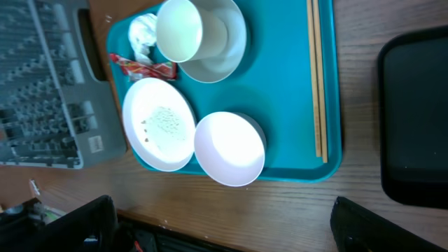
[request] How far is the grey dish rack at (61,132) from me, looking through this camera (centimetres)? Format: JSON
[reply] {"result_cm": 62.7}
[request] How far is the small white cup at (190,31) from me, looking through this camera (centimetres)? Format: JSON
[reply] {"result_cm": 27.4}
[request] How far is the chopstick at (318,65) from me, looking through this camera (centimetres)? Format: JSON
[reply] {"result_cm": 29.4}
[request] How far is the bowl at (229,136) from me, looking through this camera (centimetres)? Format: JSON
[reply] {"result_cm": 37.5}
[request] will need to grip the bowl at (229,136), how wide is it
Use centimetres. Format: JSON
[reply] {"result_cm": 11.3}
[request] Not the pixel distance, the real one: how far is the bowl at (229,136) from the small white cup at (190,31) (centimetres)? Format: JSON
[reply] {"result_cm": 17.3}
